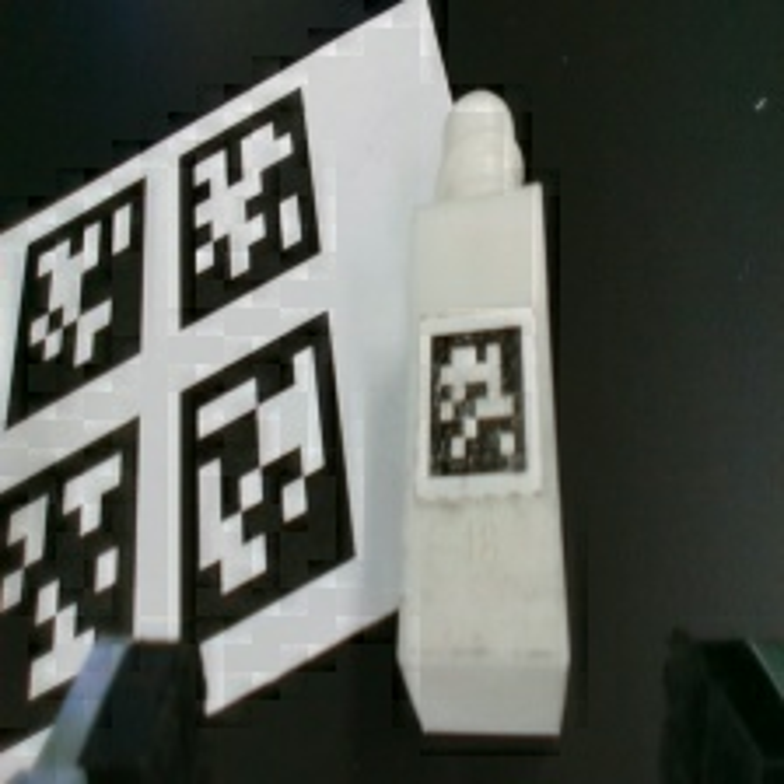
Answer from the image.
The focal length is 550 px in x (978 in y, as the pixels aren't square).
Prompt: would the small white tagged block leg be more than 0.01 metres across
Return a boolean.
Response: true

